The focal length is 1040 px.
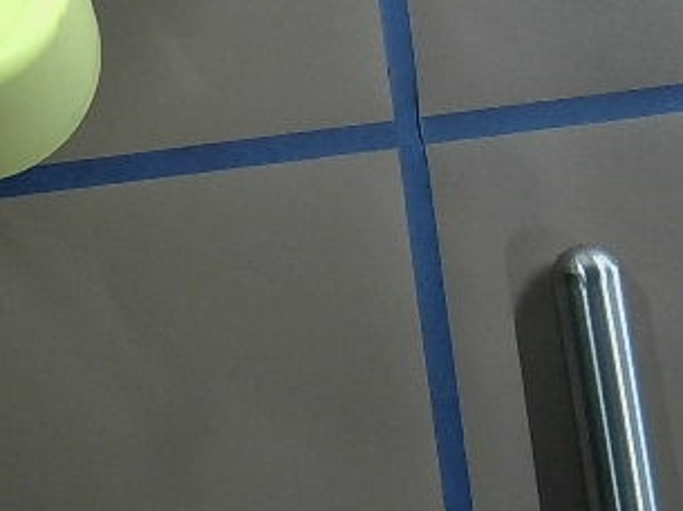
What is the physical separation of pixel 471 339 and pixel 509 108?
8.2cm

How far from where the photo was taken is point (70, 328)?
36.2cm

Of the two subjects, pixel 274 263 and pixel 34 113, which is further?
pixel 274 263

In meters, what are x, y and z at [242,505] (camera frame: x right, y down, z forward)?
(-0.034, 0.087, 0.367)

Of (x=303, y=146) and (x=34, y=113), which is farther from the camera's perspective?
(x=303, y=146)

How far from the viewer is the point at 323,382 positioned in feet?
1.205

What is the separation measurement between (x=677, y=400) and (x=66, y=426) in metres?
0.213

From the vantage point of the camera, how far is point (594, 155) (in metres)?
0.369

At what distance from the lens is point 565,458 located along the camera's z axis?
37.2 centimetres

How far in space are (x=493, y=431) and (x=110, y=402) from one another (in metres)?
0.134

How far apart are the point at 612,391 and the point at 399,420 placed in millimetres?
72

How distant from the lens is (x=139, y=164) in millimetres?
361

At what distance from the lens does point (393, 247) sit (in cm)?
36.7

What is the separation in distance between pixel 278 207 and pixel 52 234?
3.14 inches

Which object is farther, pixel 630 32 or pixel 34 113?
pixel 630 32

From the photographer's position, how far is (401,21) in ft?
1.194

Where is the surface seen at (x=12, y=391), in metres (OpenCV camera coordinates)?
(-0.115, 0.047, 0.362)

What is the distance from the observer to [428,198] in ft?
1.203

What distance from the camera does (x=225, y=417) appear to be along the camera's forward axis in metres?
0.366

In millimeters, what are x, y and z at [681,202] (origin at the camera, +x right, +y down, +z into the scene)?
(119, -19, 371)

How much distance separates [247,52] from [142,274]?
86mm
